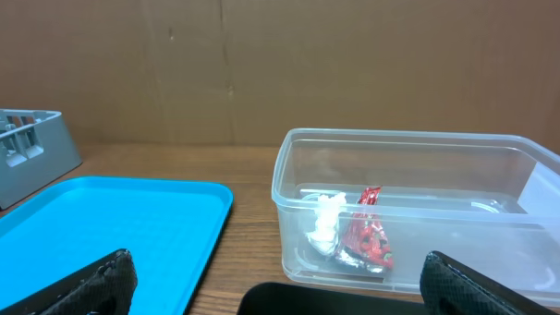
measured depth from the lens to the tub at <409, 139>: 0.417 m
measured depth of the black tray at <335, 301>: 0.257 m
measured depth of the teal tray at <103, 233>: 0.391 m
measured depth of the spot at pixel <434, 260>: 0.088 m
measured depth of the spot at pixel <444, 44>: 0.527 m
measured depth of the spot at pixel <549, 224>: 0.246 m
